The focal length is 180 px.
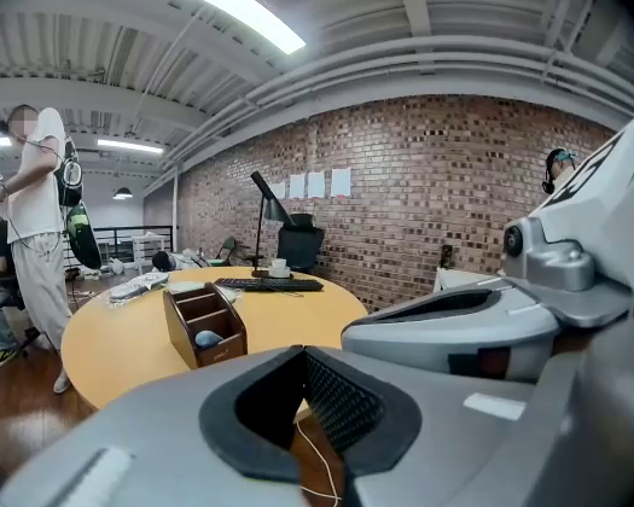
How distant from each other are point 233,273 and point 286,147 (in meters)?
2.01

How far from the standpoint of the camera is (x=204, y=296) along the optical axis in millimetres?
329

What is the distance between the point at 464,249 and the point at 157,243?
5.32 metres

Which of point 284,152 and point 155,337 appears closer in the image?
point 155,337

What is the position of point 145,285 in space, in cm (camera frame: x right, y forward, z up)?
(-64.5, 51.7, -11.8)

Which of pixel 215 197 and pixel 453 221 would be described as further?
pixel 215 197

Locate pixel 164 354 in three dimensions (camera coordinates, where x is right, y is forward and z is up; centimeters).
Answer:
(-30.6, 26.8, -20.5)

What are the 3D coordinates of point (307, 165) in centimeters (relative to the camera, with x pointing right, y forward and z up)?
(-10.7, 209.9, 106.6)

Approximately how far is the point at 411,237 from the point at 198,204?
4.05 meters

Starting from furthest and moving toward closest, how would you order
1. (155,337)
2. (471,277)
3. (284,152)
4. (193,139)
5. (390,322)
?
(193,139) → (284,152) → (471,277) → (155,337) → (390,322)

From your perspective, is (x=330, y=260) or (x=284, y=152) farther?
(x=284, y=152)

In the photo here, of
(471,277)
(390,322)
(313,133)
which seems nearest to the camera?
(390,322)

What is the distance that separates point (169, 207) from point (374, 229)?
5.08 meters

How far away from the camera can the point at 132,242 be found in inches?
109.87

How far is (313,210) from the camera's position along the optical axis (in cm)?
210.0

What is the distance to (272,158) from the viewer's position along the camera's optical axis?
2.36m

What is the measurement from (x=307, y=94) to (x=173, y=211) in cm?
419.8

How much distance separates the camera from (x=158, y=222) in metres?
4.07

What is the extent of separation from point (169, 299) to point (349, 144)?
2.10 meters

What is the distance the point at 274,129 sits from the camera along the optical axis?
2.31m

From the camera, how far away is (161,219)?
404.4cm

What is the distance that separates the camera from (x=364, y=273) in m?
1.86

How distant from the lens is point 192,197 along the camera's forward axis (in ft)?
11.92
